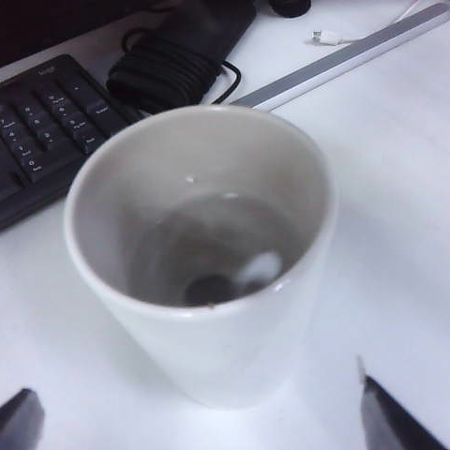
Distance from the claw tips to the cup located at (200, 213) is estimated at 10.0 cm.
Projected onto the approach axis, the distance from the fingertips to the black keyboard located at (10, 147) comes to 21.9 cm.
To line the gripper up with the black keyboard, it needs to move 15.0 cm to the left.
